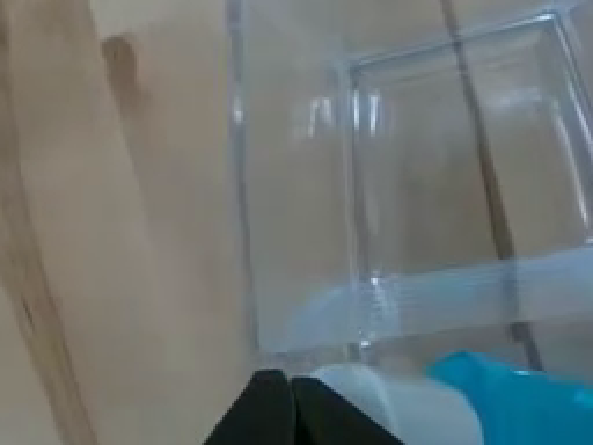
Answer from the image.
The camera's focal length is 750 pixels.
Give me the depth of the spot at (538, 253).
Maybe 20.0 cm.

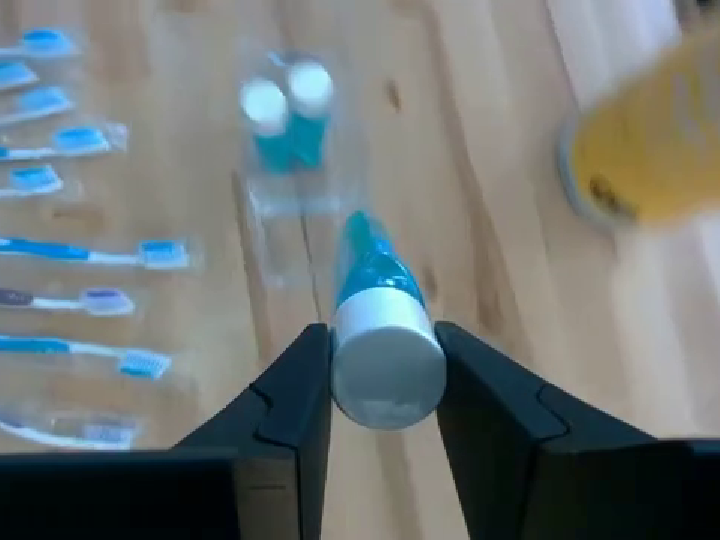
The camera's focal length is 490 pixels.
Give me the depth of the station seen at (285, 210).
Maybe 34.7 cm.

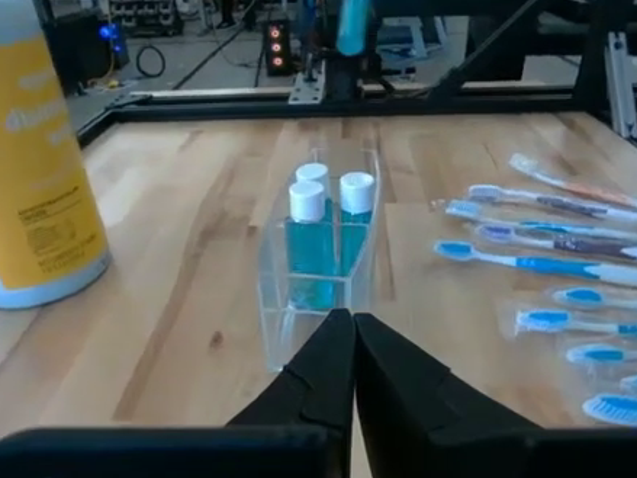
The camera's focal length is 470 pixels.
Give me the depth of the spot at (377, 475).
Maybe 8.1 cm.

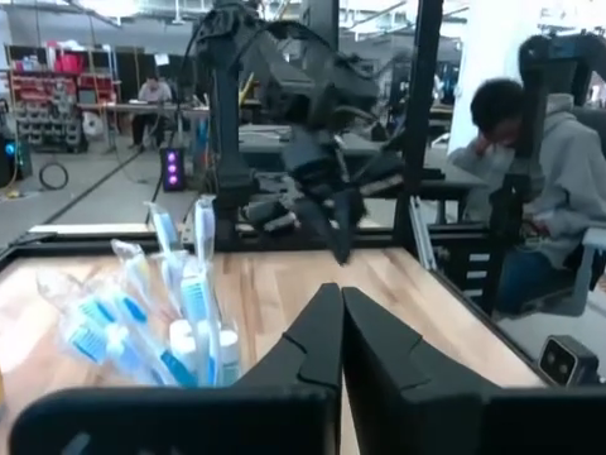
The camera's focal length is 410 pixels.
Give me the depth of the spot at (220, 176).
Maybe 71.1 cm.

